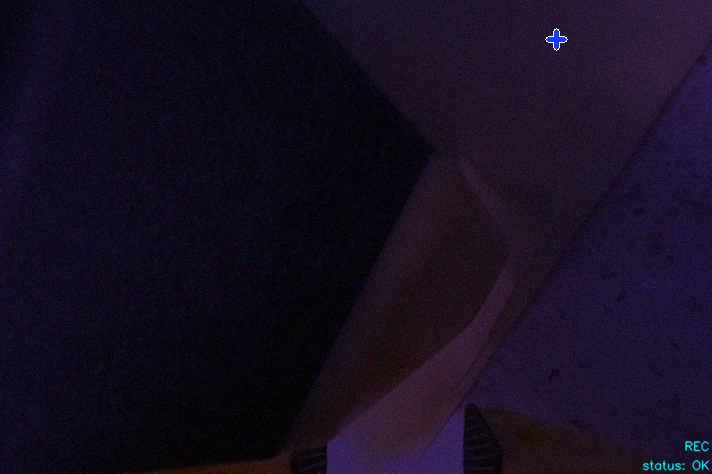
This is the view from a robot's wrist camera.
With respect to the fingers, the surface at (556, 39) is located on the right.
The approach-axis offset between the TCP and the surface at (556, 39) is 4 cm.
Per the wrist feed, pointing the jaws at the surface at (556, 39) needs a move up.
